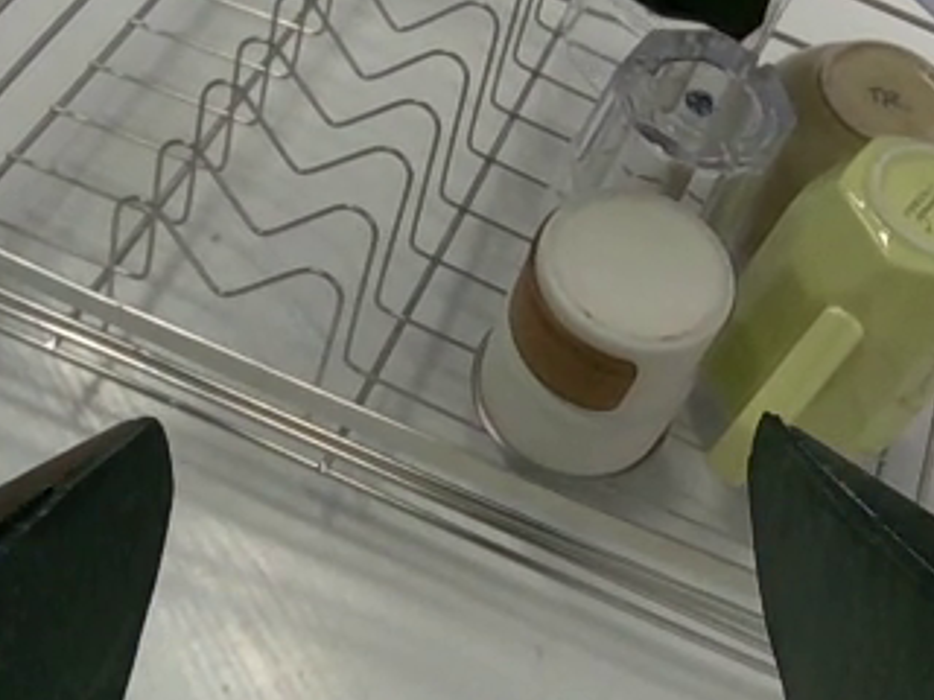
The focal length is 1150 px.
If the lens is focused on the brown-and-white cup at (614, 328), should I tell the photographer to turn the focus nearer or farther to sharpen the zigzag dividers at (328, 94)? farther
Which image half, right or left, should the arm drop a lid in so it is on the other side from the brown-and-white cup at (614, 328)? left
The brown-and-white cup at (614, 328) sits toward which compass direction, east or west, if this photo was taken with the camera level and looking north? east
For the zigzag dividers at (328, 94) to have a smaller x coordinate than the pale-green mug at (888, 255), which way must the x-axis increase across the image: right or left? right
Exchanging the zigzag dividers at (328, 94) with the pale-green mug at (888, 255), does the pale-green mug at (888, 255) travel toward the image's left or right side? left
